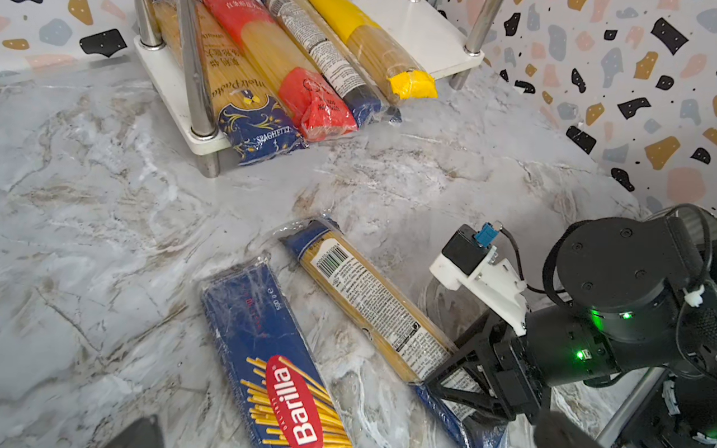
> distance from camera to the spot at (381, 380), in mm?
379 mm from the camera.
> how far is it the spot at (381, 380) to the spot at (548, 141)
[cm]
They're about 50.0 cm apart.
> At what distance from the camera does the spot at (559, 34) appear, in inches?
I'd estimate 27.7 in.
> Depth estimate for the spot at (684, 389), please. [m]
Around 0.419 m.
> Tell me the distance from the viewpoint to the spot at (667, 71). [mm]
606 mm, roughly.
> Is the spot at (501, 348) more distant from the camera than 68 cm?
no
